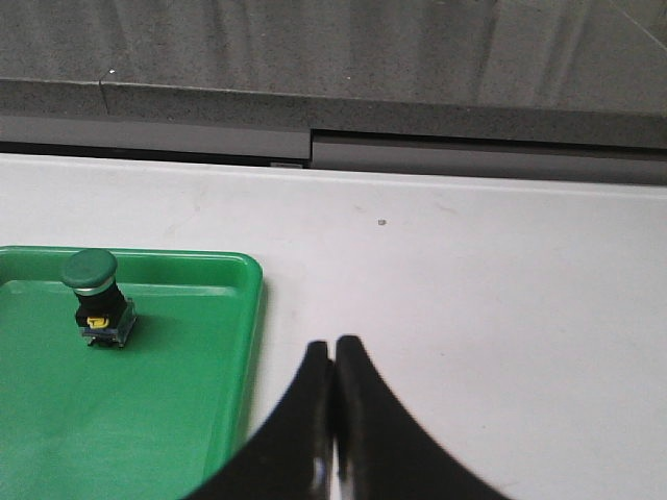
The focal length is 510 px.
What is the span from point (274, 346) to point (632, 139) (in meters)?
0.456

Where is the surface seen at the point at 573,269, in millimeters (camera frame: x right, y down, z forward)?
(232, 30, 505)

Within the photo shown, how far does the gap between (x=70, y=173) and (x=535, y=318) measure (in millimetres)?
526

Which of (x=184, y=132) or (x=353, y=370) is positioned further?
(x=184, y=132)

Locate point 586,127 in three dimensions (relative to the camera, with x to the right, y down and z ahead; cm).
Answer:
(27.4, -12.3, 56.6)

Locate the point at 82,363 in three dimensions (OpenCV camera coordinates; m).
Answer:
(-0.202, 0.098, 0.407)

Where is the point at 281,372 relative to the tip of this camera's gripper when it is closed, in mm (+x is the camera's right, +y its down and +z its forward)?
(-45, 74, 287)

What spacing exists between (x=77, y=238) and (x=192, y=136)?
0.170 meters

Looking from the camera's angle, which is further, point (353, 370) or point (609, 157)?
point (609, 157)

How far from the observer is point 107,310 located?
0.390m

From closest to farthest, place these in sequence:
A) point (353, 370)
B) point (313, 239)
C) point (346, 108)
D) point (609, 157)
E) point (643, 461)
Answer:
point (353, 370)
point (643, 461)
point (313, 239)
point (346, 108)
point (609, 157)

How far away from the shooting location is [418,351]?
0.425 metres

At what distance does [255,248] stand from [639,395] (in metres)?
0.354

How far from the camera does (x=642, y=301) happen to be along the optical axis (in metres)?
0.475

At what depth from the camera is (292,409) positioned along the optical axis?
0.084 meters

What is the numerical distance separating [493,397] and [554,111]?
1.069 ft

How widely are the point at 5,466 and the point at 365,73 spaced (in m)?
0.505

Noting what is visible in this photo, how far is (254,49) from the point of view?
0.644 metres

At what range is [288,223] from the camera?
0.542m

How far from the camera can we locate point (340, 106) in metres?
0.560

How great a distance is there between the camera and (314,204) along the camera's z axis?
56.7 cm

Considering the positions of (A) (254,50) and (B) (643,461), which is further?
(A) (254,50)

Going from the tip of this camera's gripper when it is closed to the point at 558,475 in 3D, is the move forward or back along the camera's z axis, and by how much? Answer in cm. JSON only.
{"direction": "forward", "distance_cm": 23.4}

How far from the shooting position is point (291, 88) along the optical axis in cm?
56.7

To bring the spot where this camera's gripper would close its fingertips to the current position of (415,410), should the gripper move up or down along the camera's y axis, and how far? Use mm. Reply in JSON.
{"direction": "down", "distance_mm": 97}

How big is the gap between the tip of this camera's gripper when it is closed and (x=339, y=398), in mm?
27

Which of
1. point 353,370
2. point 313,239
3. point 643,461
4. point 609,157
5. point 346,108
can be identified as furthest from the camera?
point 609,157
